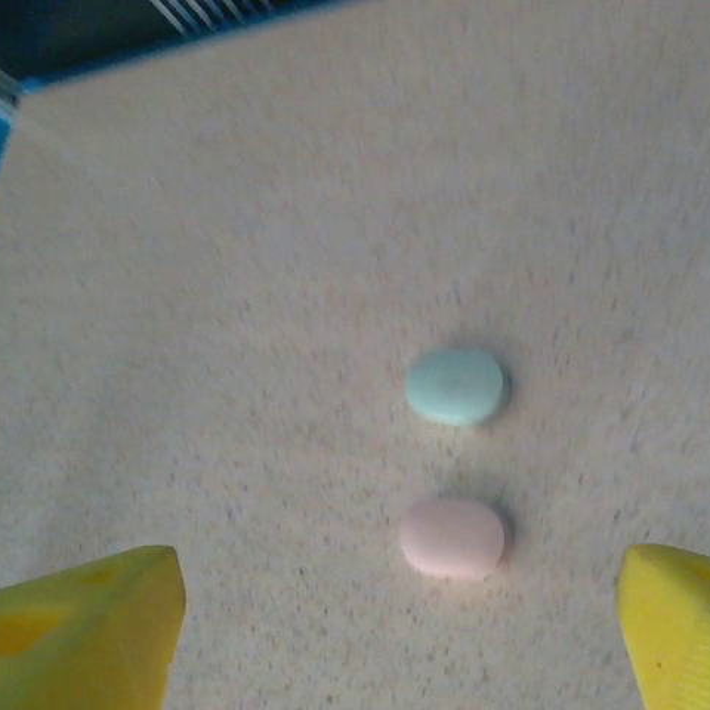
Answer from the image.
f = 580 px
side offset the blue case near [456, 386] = Right 3 centimeters.
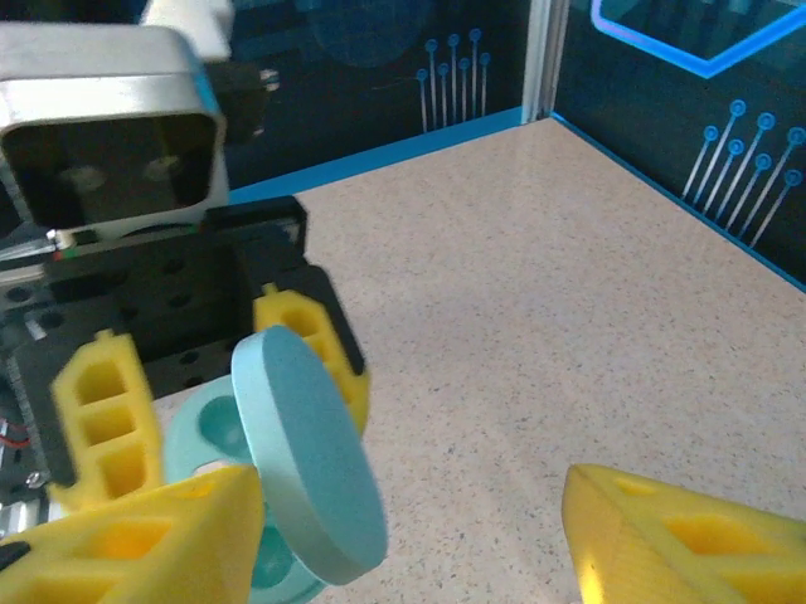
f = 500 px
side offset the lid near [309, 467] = Left 2 centimeters.
